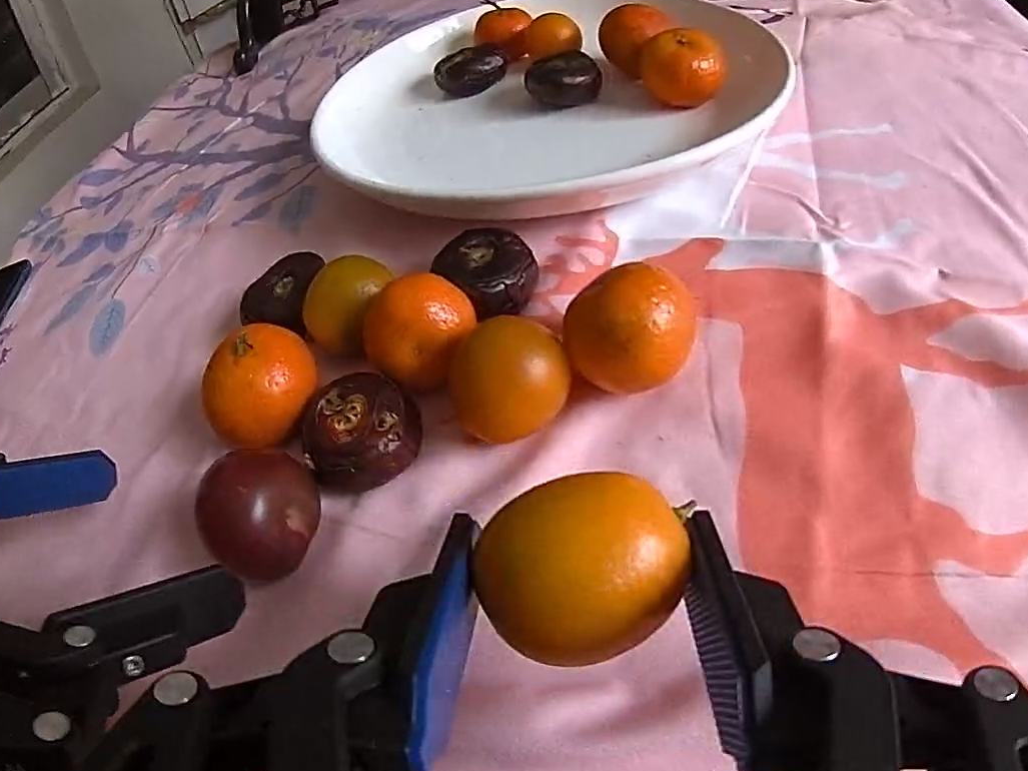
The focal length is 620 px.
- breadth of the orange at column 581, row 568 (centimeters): 3.9
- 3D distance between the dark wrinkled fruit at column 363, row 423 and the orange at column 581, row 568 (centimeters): 10.3
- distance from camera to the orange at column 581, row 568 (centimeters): 9.9
